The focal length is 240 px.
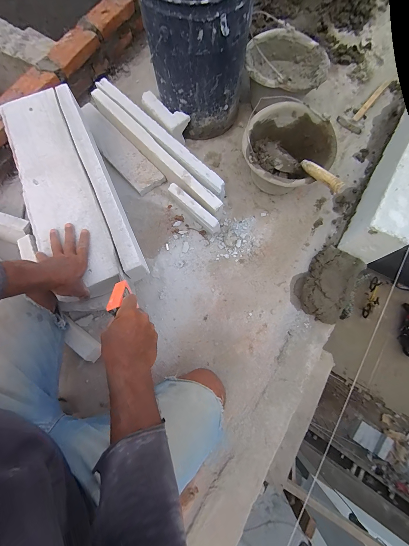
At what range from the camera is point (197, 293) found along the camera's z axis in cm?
71.5

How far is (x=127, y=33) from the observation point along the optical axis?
893 mm

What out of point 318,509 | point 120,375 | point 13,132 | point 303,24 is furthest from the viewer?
point 318,509

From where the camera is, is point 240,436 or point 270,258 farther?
point 270,258

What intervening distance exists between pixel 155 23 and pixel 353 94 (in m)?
0.76

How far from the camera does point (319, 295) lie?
0.67 meters

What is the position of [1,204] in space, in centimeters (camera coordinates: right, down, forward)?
(-66.7, -22.5, 78.4)

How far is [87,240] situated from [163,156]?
37.3 centimetres

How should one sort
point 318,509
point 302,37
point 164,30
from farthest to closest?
point 318,509 → point 302,37 → point 164,30

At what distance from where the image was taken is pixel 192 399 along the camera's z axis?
1.671ft

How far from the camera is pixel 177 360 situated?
673 millimetres

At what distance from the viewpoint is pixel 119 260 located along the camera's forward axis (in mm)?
547

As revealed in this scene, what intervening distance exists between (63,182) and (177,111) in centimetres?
42.1

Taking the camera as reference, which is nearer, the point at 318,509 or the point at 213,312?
the point at 213,312

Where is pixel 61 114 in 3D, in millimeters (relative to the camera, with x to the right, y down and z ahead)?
(-384, -425, 639)

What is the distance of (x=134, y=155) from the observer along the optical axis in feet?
2.64

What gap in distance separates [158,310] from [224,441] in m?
0.39

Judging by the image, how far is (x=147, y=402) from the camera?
31.9 centimetres

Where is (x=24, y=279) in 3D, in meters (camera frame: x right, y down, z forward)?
(-0.292, 0.010, 0.387)

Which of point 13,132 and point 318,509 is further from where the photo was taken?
point 318,509

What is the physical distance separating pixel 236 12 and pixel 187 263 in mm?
600

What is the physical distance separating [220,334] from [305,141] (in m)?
0.63

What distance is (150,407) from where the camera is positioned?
317 millimetres
